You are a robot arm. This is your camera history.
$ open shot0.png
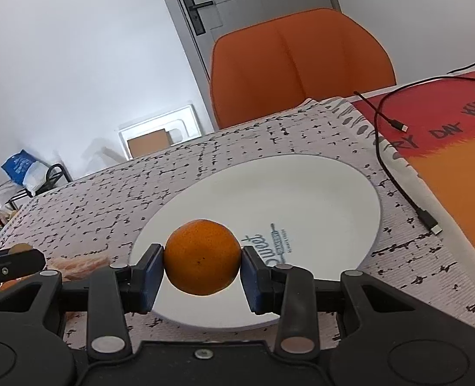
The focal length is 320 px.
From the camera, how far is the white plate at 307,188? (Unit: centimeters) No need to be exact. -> Approximately 30 cm.
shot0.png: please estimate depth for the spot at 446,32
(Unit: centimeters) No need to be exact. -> I'd estimate 73 cm.
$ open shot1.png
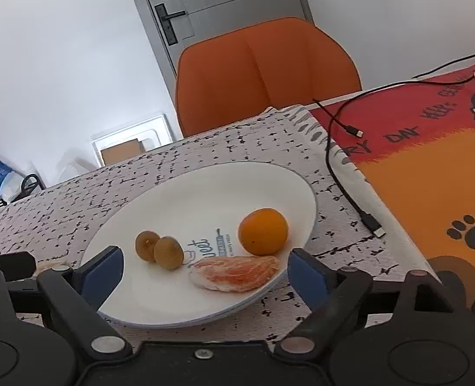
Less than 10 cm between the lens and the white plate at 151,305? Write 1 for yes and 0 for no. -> 0
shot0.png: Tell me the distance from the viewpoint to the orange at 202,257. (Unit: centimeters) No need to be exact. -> I'd estimate 12 cm.
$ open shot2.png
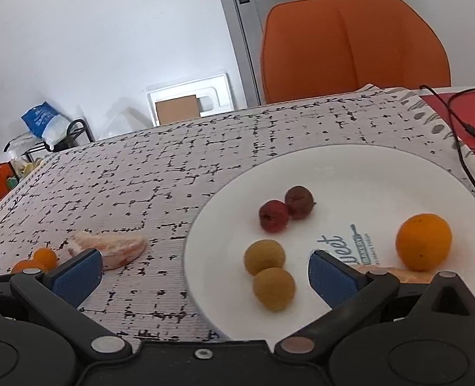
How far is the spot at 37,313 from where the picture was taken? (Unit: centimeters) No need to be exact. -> Roughly 6 cm.
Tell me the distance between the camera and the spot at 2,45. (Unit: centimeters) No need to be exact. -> Approximately 153 cm.
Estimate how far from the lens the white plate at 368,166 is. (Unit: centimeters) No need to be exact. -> It's about 26 cm away.
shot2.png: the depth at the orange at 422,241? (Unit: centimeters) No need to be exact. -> I'd say 17 cm.
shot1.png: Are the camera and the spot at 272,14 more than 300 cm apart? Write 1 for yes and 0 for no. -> 0
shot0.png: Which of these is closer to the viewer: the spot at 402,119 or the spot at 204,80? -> The spot at 402,119 is nearer.
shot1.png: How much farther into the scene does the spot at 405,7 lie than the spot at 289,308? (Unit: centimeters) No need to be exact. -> Roughly 56 cm farther from the camera.
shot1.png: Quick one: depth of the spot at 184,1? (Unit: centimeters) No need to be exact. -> Roughly 144 cm.
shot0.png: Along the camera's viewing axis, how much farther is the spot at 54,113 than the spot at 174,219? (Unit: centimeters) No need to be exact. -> The spot at 54,113 sits 139 cm further back.
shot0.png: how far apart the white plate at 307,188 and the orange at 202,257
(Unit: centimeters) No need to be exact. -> Around 20 cm.
